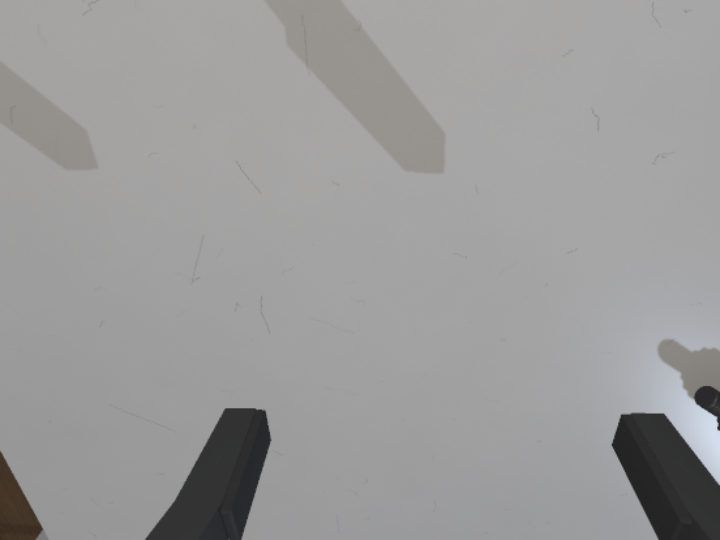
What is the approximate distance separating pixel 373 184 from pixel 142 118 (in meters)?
0.068

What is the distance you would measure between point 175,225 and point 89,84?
45 mm

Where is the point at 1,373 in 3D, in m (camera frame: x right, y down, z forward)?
(-0.139, 0.040, 0.186)

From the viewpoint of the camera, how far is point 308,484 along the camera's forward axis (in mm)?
203

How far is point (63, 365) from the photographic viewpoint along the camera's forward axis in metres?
0.181

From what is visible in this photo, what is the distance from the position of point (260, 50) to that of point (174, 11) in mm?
23

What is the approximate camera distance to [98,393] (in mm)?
187

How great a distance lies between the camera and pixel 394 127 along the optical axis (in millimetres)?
127

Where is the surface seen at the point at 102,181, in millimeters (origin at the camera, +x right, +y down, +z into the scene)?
(-78, -27, 143)

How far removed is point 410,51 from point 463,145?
1.13 inches

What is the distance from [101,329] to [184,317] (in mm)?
33

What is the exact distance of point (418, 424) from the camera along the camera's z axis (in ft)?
0.592

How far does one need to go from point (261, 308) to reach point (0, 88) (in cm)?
9.7

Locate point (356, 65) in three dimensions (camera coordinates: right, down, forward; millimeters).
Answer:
(-1, -54, 121)

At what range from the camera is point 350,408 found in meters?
0.179

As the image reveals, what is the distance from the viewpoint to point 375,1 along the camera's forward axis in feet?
0.371

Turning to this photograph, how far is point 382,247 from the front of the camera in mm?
145

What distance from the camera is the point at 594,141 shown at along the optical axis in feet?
0.406
